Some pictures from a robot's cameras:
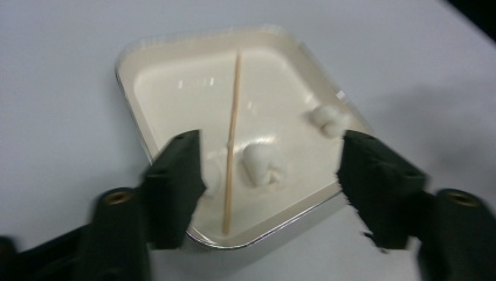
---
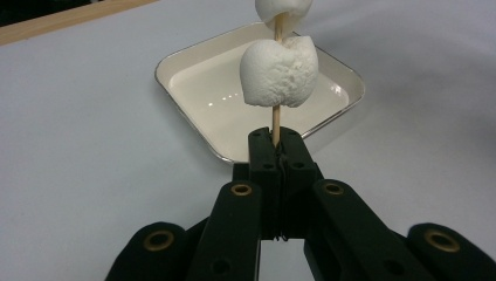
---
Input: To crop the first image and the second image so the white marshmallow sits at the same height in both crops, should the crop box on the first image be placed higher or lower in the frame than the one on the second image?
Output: lower
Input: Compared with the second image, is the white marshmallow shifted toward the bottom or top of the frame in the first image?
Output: bottom
